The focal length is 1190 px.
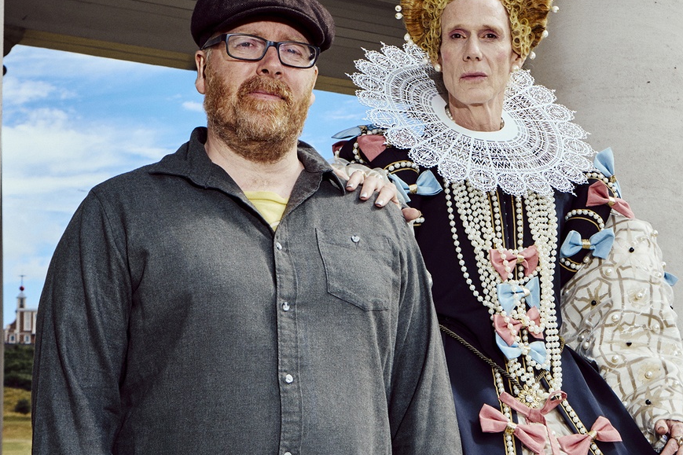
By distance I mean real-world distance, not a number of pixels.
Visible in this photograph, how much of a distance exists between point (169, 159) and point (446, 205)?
1.09 meters

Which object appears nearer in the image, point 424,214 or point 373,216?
point 373,216

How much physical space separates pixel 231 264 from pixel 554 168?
4.41 feet

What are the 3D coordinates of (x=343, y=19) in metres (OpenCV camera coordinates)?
(0.04, -2.46, 14.42)

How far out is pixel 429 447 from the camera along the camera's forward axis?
2157 mm

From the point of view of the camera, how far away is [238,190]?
6.91ft

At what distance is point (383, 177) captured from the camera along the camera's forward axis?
2415mm

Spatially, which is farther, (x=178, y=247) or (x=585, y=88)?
(x=585, y=88)

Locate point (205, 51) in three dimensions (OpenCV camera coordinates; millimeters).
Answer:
(-245, -320, 2240)

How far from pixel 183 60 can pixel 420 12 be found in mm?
10710

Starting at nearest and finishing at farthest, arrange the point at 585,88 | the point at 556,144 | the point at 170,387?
the point at 170,387
the point at 556,144
the point at 585,88

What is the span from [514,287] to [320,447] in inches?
43.8

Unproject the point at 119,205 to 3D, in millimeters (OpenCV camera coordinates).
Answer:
(-373, -35, 2071)

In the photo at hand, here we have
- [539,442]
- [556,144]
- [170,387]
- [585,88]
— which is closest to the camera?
[170,387]

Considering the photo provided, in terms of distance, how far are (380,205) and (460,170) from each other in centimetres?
80

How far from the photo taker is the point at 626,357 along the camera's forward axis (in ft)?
9.80

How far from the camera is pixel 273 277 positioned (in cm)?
206

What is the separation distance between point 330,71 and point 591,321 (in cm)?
1229

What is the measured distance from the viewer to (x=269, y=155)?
220 cm

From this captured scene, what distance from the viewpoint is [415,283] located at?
2.27m

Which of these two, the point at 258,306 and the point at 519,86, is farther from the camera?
the point at 519,86

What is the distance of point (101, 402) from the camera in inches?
77.8

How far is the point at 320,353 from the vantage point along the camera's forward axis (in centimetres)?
204
